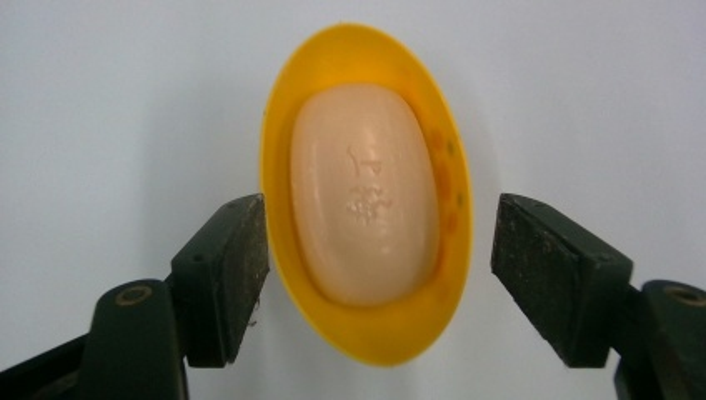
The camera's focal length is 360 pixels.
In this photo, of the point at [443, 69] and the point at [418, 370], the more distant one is the point at [443, 69].
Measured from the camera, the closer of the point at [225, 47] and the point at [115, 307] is the point at [115, 307].
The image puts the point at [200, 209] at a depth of 187 mm.
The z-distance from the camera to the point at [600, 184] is 192 mm.
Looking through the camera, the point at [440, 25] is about 212 mm away.
